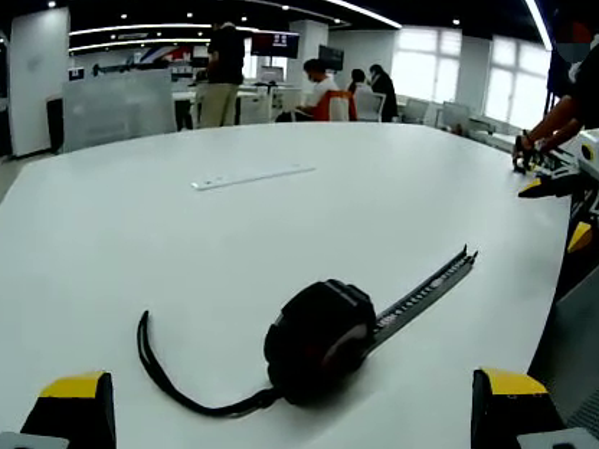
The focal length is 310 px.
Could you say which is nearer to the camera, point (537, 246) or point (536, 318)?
point (536, 318)

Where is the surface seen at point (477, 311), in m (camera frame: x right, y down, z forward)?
(0.207, 0.102, 0.304)

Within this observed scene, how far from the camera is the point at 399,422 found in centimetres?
19.0

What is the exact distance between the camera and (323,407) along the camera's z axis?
0.204m

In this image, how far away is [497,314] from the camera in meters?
0.298

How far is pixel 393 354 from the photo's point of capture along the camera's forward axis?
25.3 centimetres

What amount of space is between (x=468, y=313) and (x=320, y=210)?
11.60 inches

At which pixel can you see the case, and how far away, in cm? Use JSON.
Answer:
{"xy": [318, 337], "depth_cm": 18.3}

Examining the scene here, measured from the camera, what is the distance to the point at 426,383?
22.3 cm

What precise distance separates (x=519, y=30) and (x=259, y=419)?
6.655 meters

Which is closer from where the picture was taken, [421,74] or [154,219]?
[154,219]

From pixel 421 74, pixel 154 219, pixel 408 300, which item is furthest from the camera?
pixel 421 74

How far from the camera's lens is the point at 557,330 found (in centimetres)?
26.9

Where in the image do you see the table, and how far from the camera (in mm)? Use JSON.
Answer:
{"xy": [225, 157], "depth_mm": 762}

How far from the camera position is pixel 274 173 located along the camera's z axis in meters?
0.671

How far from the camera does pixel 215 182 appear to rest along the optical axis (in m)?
0.600

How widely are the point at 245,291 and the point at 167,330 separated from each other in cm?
9.5

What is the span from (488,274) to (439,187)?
1.202 ft

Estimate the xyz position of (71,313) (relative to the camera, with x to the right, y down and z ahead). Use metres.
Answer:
(-0.247, 0.094, 0.252)
